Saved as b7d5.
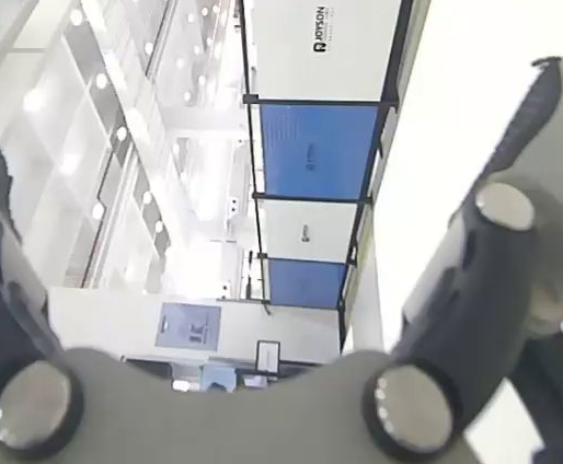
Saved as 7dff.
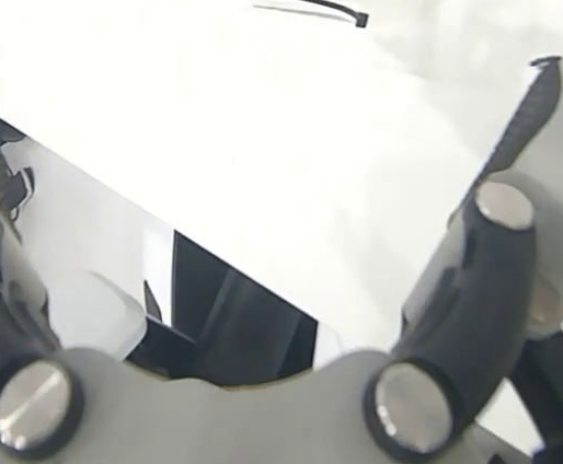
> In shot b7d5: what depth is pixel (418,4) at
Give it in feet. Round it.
roughly 8 feet
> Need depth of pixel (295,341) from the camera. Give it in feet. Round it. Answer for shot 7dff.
roughly 3 feet
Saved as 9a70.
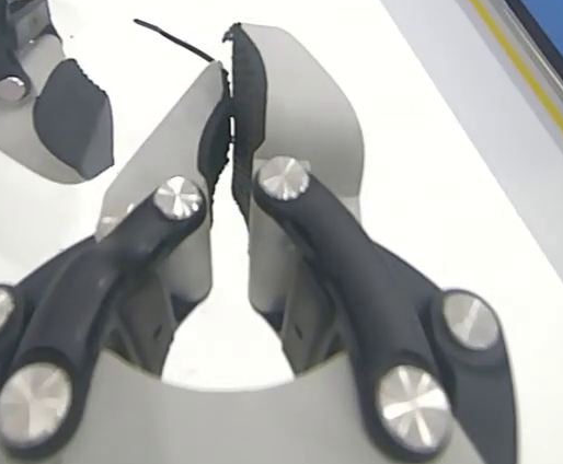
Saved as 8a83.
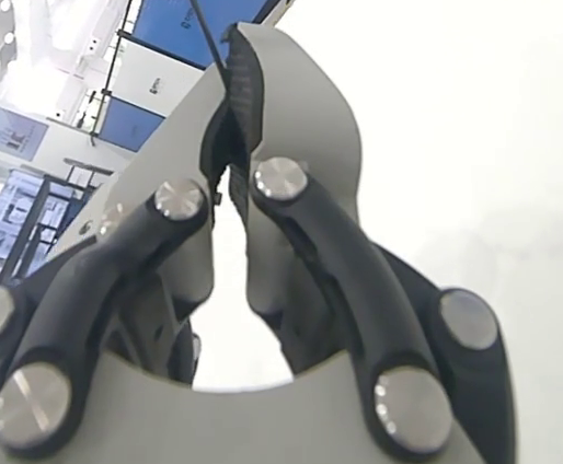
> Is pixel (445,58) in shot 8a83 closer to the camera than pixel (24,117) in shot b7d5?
yep
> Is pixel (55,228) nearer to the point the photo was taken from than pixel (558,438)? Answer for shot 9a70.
yep
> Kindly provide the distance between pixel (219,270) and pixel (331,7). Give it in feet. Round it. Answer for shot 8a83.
roughly 1 foot
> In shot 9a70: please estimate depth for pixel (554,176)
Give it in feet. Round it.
roughly 6 feet
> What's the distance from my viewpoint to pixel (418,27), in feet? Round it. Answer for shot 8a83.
roughly 1 foot
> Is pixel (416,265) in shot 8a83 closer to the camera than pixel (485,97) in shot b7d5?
yep
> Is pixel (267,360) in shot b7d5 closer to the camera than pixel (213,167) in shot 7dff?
nope
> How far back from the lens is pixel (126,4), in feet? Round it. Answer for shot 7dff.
roughly 1 foot
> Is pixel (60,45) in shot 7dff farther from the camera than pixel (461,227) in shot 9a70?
nope
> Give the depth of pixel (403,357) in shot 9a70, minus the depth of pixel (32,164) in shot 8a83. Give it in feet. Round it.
-16 feet
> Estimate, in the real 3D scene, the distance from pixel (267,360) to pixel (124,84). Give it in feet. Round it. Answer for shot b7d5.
roughly 14 feet
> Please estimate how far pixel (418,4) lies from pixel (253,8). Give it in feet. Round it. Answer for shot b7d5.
roughly 3 feet
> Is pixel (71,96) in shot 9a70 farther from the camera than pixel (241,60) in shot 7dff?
nope
